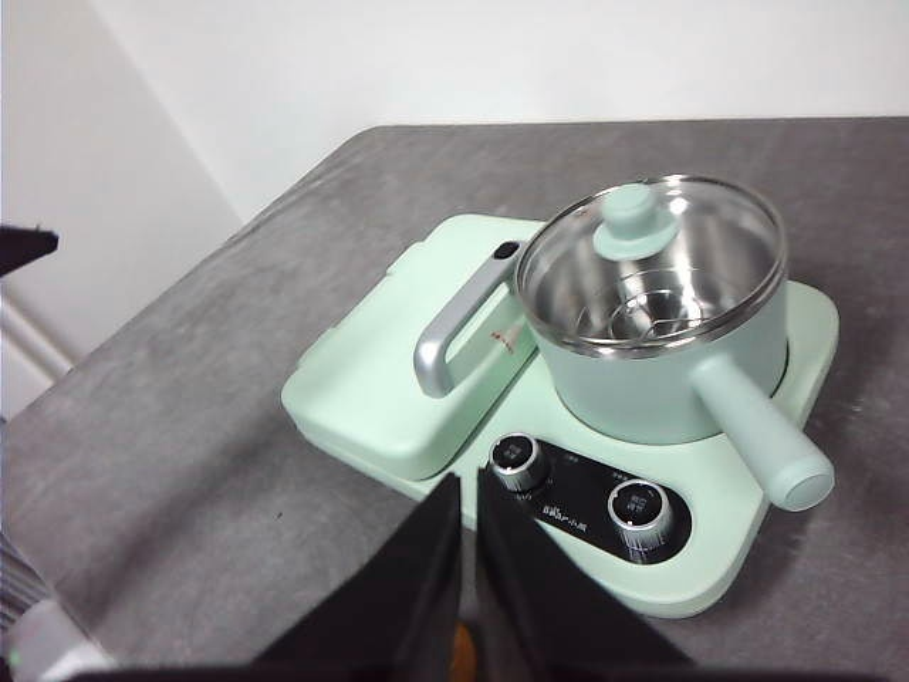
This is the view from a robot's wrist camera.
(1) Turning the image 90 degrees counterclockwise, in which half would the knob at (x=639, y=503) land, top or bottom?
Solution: Top
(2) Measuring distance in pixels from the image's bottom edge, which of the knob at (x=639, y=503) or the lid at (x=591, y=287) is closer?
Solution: The knob
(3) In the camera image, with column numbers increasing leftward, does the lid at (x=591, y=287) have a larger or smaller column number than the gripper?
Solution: Smaller
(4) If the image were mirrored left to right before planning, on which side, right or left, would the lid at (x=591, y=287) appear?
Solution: Left
